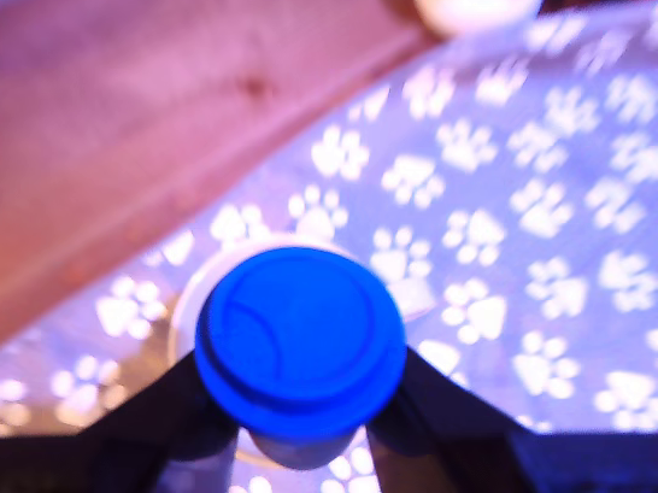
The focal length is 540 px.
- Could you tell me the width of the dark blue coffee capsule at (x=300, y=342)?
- Approximately 0.032 m.
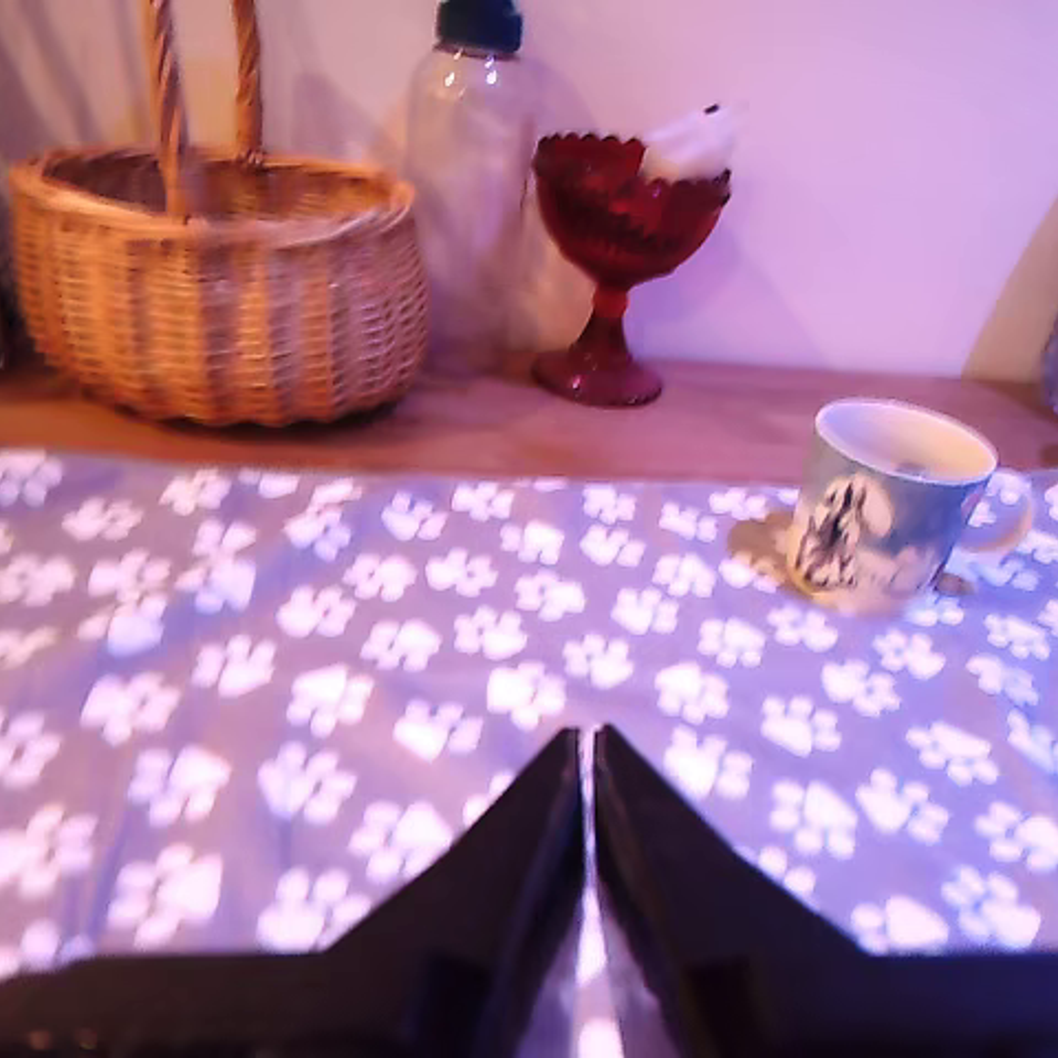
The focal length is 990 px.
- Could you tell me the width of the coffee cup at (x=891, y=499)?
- Approximately 0.074 m.
